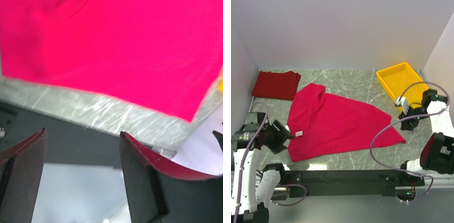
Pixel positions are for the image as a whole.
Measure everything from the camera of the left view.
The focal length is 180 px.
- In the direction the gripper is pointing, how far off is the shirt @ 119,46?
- around 0.197 m
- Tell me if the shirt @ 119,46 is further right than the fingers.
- yes
